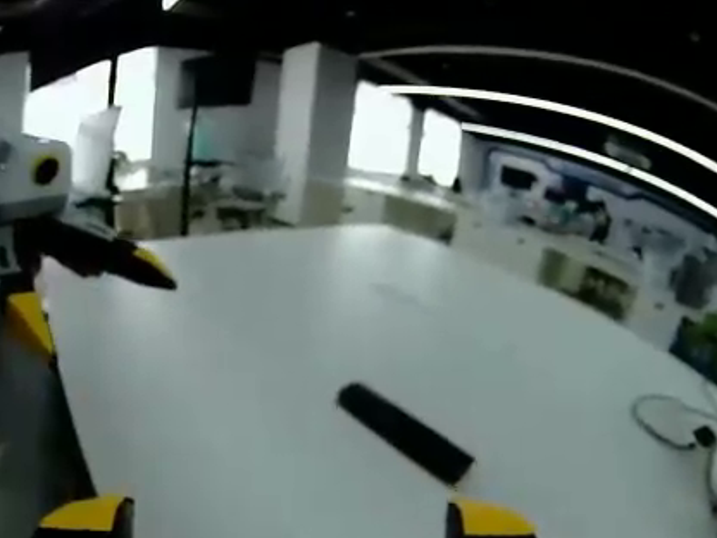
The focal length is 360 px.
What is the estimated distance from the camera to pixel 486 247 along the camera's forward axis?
2.710m

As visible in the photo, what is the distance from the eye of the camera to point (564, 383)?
19.28 inches

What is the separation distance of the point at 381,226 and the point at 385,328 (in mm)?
847

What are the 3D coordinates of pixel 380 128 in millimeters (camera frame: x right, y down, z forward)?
(355, -1914, 4734)

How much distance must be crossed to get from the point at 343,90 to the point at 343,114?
0.294 m

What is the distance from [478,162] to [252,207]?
3.479 metres

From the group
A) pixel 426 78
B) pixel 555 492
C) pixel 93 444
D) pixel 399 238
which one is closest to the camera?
pixel 93 444

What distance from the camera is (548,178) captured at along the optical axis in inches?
163.21

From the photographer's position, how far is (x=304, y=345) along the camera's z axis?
447 millimetres

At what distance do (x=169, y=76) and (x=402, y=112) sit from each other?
3145 millimetres

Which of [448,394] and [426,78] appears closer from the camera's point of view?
[448,394]

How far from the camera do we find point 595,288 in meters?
3.221

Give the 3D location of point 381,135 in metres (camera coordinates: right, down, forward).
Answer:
(0.375, -1.829, 4.781)

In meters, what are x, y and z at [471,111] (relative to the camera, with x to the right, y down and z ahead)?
(1.755, -2.356, 4.923)

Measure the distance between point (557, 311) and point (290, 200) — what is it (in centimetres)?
325.5

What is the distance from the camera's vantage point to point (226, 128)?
11.796 feet

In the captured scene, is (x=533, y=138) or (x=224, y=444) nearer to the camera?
(x=224, y=444)

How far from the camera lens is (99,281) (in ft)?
1.653

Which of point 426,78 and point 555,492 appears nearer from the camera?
point 555,492

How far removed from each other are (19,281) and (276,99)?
4.363 m

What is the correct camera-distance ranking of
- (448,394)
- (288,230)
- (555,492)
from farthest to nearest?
(288,230), (448,394), (555,492)

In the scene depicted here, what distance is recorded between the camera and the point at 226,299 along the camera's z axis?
531 mm

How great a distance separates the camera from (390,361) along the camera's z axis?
453mm
